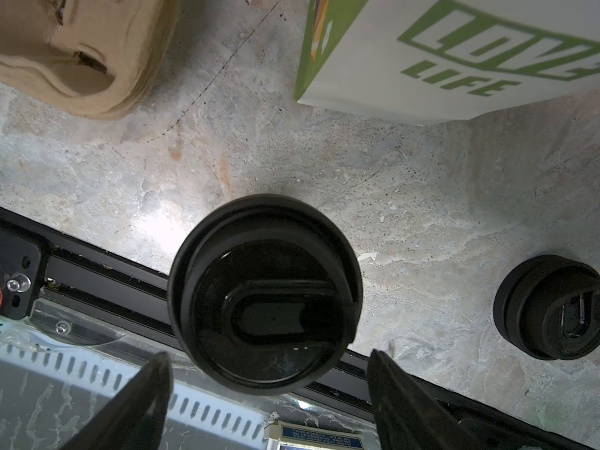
Input: In a left-right flipped copy of this image, is the brown cup carrier to the left or right of the gripper?
Output: right
Input: If a scanner read the photo column by column starting from the right, which would it reach first: the black lid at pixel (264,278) or the brown cup carrier?
Output: the black lid
Input: A scan reads the image's pixels row by row starting from the top. Which does it reach first, the brown cup carrier or the black lid?
Output: the brown cup carrier
